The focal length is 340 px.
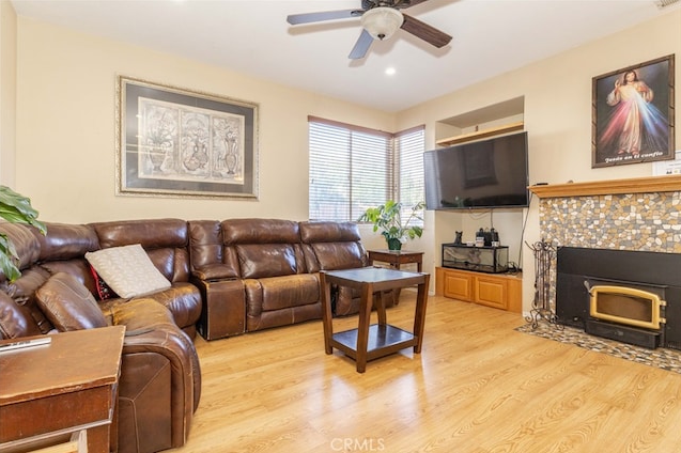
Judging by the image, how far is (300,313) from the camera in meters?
3.50

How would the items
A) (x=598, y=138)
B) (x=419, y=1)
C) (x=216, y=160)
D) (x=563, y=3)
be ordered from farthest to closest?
(x=216, y=160)
(x=598, y=138)
(x=563, y=3)
(x=419, y=1)

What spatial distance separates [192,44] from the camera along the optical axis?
11.4 feet

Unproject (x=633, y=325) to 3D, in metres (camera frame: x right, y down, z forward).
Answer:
(2.56, 0.86, 2.97)

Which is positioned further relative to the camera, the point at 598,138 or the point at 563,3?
the point at 598,138

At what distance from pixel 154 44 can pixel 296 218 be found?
98.1 inches

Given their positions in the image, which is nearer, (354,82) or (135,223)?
(135,223)

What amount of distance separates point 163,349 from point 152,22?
3.03 m

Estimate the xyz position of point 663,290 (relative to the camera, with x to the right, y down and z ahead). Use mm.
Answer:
(2715, 535, 2859)

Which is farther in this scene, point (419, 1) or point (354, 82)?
point (354, 82)

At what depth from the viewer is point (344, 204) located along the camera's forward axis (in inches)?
204

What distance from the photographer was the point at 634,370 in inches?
96.6

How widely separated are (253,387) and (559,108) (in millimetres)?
3977

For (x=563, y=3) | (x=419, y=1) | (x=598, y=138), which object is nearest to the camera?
(x=419, y=1)

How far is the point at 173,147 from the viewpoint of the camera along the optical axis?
376 cm

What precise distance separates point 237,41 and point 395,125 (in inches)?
119

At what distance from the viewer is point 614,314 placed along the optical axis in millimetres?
3113

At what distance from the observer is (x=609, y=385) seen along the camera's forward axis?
2.24 metres

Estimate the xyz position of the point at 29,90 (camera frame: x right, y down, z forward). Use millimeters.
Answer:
(-2783, -1219, 3049)

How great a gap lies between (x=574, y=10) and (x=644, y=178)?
1.55m

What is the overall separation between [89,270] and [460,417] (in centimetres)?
290

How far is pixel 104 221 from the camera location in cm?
339

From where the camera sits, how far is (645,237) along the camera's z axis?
9.91 ft
